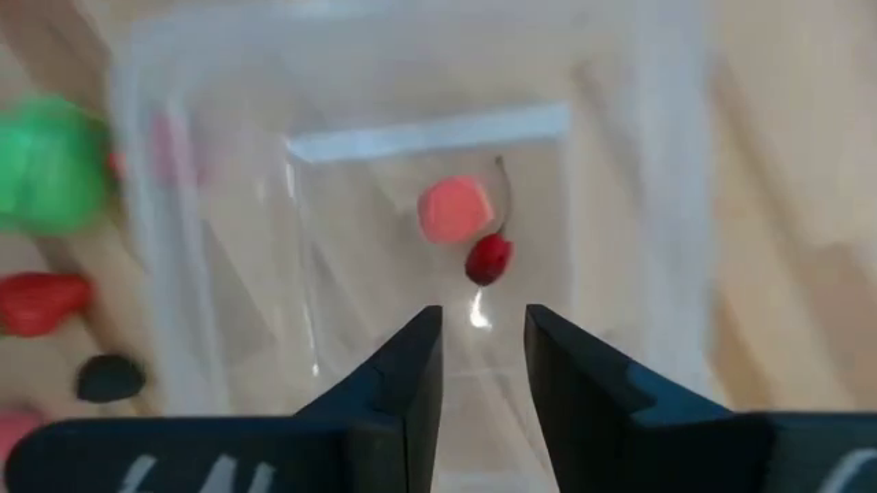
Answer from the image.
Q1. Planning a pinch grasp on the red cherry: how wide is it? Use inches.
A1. Roughly 0.9 inches

